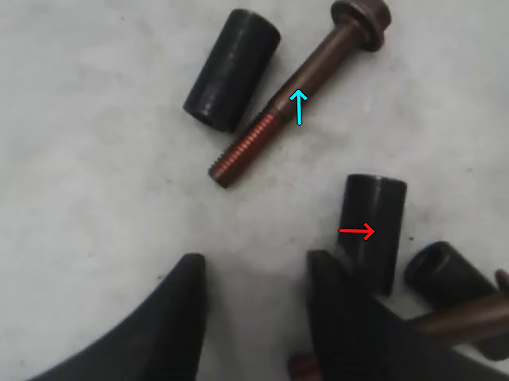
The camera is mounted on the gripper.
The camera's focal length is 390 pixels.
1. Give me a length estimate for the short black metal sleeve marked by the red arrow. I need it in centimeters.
around 3.1 cm
